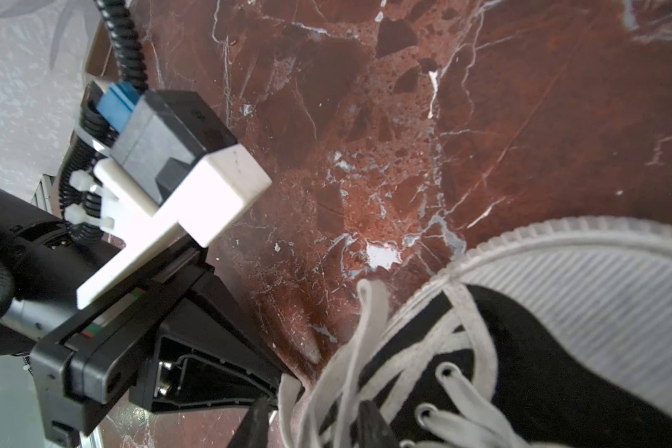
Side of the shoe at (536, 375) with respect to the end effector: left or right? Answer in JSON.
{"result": "right"}
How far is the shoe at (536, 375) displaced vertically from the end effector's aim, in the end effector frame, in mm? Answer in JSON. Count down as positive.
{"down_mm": -12}
